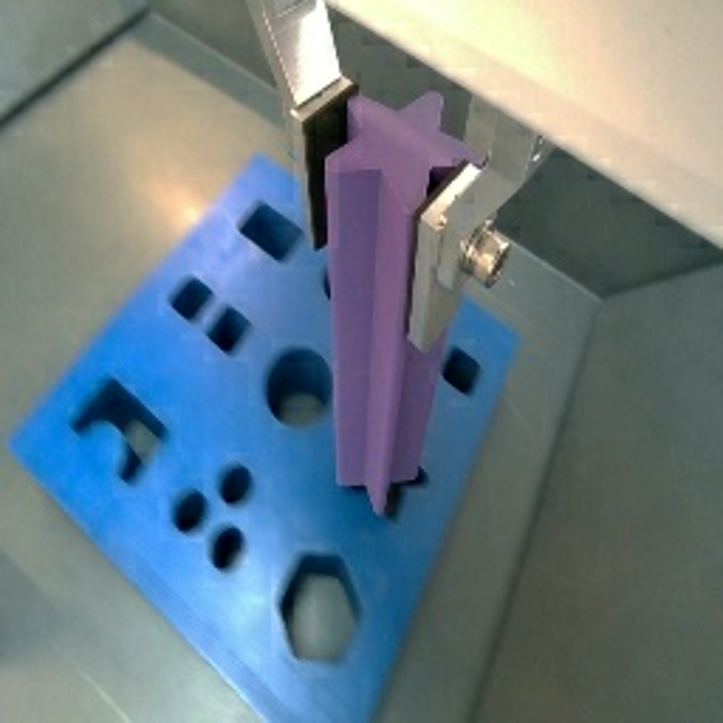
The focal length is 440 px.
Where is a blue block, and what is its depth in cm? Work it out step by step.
Location: (170, 441)
Edges: (130, 303), (430, 561)
Span in the image = sqrt((430 - 130)^2 + (561 - 303)^2) = 396 px
Physical span ≈ 21.9 cm
Depth = focal length * physical span / span in the image = 440 * 21.9 / 396 = 24.3 cm
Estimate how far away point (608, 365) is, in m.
0.324
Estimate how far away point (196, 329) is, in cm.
28.0
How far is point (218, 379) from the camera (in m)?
0.267
